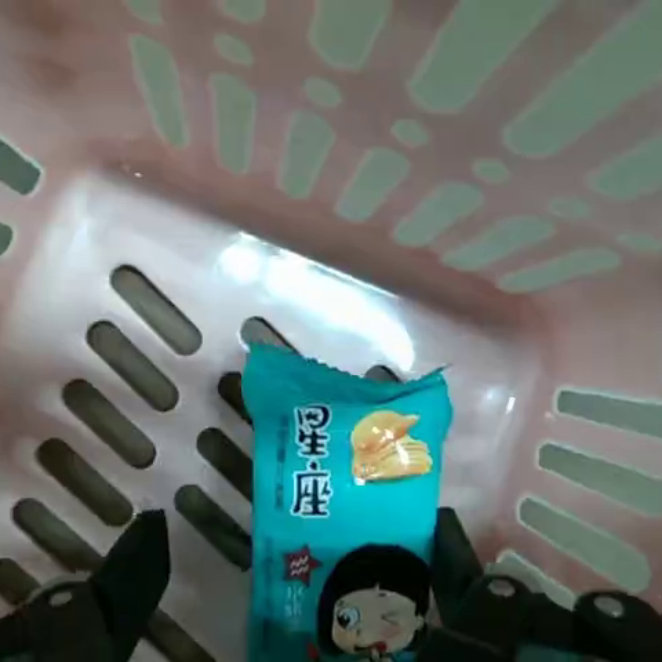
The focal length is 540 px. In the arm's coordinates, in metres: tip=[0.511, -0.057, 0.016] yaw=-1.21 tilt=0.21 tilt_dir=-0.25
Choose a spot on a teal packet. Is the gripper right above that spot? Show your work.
Teal packet: pixel (345, 510)
Going straight down, the gripper lands at: (302, 520)
Gap right in the picture ≈ 0.007 m
Gap up in the picture ≈ 0.012 m
Picture right, in the arm's axes = (cos(yaw), sin(yaw)) = (cos(-1.21), sin(-1.21)) = (0.353, -0.936)
Picture up, in the arm's axes = (-sin(yaw), cos(yaw)) = (0.936, 0.353)
Move = gap right × picture right + gap up × picture up = 0.007 × (0.353, -0.936) + 0.012 × (0.936, 0.353) = (0.014, -0.002) m
New position = tip + move = (0.511, -0.057) + (0.014, -0.002) = (0.525, -0.059) m
Length of the move = √(0.014² + (-0.002)²) = 0.014 m
Lined up (within 0.02 m)? 0.014 < 0.02, so yes
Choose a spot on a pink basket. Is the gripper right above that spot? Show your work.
Pink basket: pixel (607, 316)
Going straight down, the gripper lands at: (302, 520)
Gap right in the picture ≈ 0.073 m
Gap up in the picture ≈ 0.057 m
Picture right, in the arm's axes = (cos(yaw), sin(yaw)) = (cos(-1.21), sin(-1.21)) = (0.353, -0.936)
Picture up, in the arm's axes = (-sin(yaw), cos(yaw)) = (0.936, 0.353)
Move = gap right × picture right + gap up × picture up = 0.073 × (0.353, -0.936) + 0.057 × (0.936, 0.353) = (0.079, -0.048) m
New position = tip + move = (0.511, -0.057) + (0.079, -0.048) = (0.590, -0.105) m
Length of the move = √(0.079² + (-0.048)²) = 0.092 m
Lined up (within 0.02 m)? 0.092 ≥ 0.02, so no
